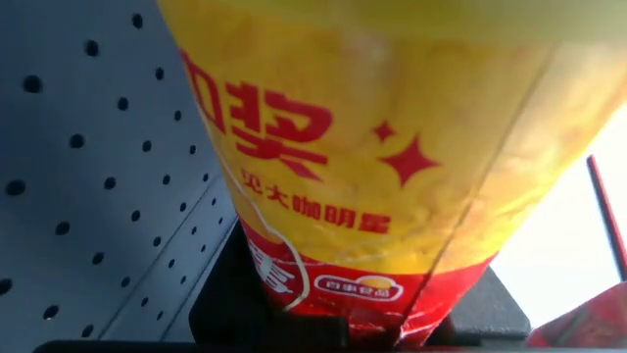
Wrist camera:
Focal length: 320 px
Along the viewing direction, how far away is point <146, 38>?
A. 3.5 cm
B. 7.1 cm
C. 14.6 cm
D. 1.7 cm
C

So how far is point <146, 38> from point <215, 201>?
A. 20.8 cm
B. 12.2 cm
B

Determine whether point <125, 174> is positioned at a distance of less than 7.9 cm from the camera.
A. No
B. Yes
A

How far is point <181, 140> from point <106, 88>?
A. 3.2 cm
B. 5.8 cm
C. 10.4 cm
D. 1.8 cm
B

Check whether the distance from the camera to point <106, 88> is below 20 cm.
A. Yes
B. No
A

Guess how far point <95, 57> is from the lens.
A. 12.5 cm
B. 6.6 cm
A

